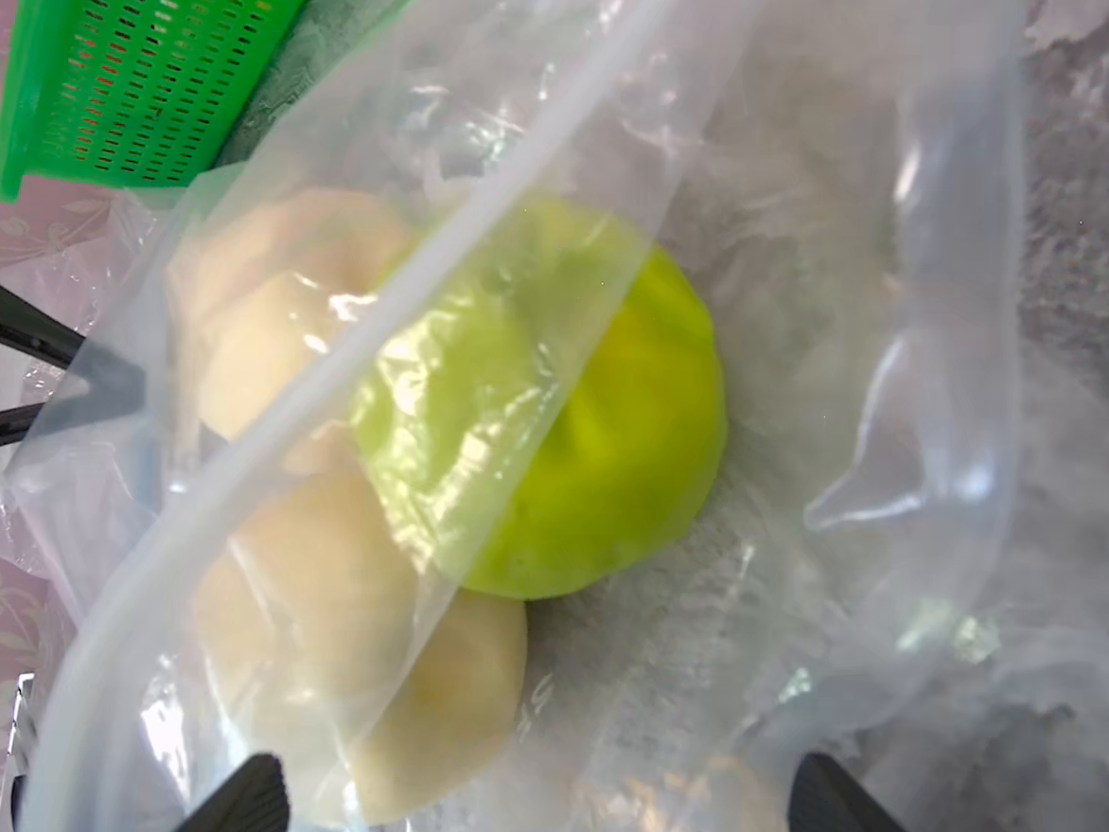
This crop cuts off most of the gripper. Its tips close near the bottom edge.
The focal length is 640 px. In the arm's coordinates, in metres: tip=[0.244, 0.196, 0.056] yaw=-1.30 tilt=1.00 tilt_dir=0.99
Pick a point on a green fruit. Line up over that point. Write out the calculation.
Green fruit: at (483, 538)
Spot straight below the gripper: (705, 743)
Error right in the picture ≈ -0.012 m
Error up in the picture ≈ 0.036 m
Picture right, in the arm's axes = (cos(yaw), sin(yaw)) = (cos(-1.30), sin(-1.30)) = (0.267, -0.964)
Picture up, in the arm's axes = (-sin(yaw), cos(yaw)) = (0.964, 0.267)
Move = error right · picture right + error up · picture up = -0.012 · (0.267, -0.964) + 0.036 · (0.964, 0.267) = (0.032, 0.021) m
Target = tip + move = (0.244, 0.196) + (0.032, 0.021) = (0.276, 0.217) m
Length of the move = √(0.032² + 0.021²) = 0.038 m
Lined up before the move (within 0.02 m)? 0.038 ≥ 0.02, so no
